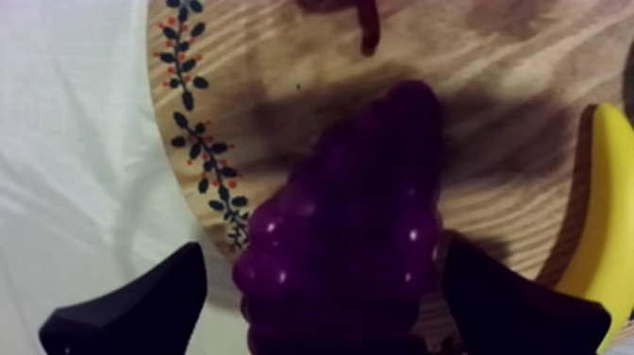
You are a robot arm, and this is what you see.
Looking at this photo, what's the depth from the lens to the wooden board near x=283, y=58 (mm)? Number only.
148

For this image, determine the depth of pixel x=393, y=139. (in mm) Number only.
114

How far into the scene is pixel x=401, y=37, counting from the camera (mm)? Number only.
135

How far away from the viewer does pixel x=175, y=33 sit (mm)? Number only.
150

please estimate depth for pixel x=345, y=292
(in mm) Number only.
107

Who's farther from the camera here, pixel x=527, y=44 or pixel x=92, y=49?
pixel x=92, y=49

